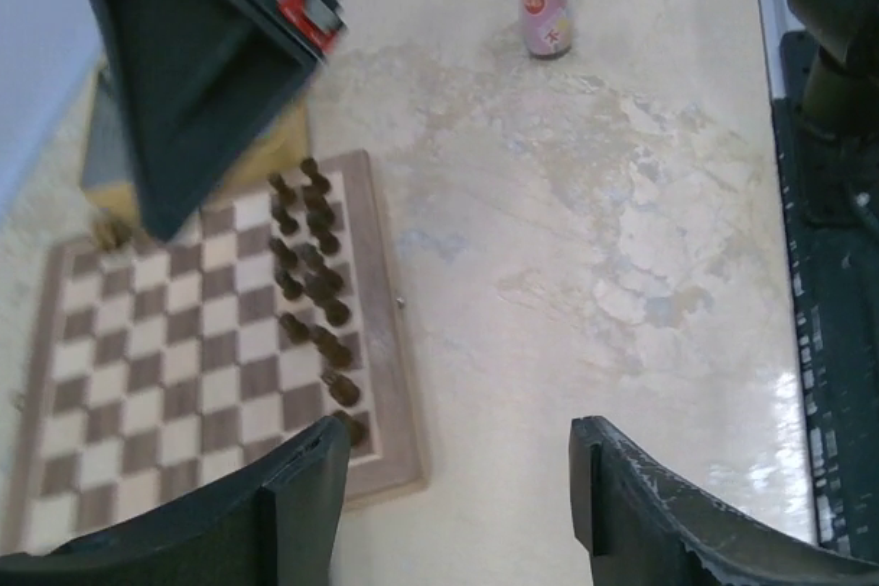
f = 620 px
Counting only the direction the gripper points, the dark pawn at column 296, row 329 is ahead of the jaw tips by 21 centimetres.
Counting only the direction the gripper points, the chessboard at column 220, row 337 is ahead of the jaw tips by 22 centimetres.
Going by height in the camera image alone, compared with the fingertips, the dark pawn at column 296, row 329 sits higher.
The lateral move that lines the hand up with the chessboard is 20 centimetres left.
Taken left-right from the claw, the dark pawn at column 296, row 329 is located 13 centimetres left.
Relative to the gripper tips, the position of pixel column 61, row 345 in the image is higher.
